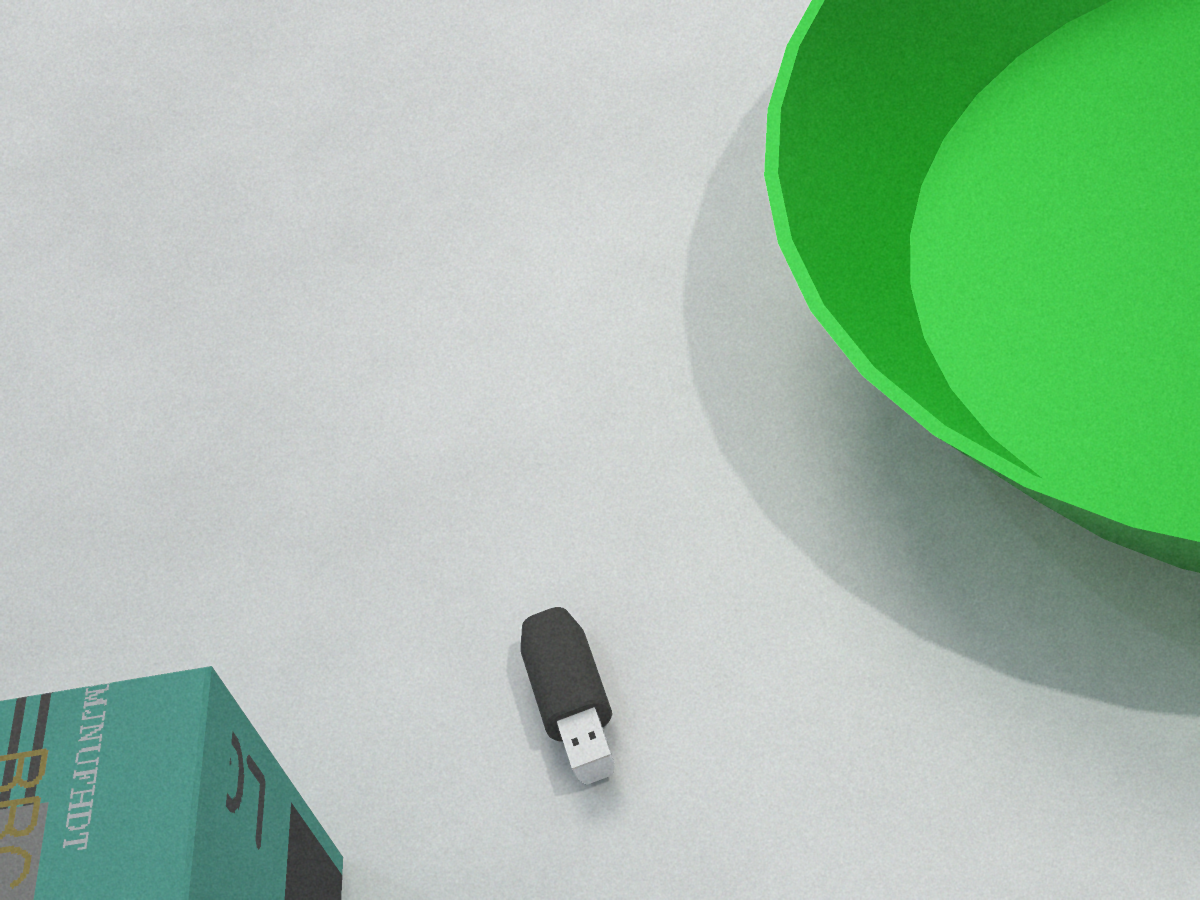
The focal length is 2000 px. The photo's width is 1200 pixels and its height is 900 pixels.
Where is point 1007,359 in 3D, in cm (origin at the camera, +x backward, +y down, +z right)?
(-43.4, -2.0, 8.8)

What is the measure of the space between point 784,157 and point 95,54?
250mm

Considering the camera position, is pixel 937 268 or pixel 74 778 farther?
pixel 937 268

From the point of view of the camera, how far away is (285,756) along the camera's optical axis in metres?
0.417

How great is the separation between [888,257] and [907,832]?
0.454 feet

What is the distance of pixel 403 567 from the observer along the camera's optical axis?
441 mm

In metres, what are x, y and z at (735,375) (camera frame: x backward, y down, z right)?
(-0.454, -0.017, 0.031)

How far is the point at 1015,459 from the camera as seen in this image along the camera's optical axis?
1.346 ft

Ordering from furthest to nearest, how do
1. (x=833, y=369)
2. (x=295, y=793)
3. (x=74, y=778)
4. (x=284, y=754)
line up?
(x=833, y=369)
(x=284, y=754)
(x=295, y=793)
(x=74, y=778)

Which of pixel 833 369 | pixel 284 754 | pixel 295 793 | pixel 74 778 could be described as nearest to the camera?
pixel 74 778

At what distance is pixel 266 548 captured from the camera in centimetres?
45.3

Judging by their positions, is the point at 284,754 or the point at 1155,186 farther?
the point at 1155,186

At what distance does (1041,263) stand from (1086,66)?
65 mm

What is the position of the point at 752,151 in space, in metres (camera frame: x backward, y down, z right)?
(-0.499, -0.074, 0.038)

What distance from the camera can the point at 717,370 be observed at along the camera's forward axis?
0.456m

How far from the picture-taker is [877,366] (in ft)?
1.280

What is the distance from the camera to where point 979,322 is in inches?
17.42

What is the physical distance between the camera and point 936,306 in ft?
1.471

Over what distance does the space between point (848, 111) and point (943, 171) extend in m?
0.031

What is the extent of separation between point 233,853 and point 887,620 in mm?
141

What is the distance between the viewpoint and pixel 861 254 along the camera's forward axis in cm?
44.0

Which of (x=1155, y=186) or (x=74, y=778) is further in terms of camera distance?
(x=1155, y=186)

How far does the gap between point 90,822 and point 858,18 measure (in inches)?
10.09
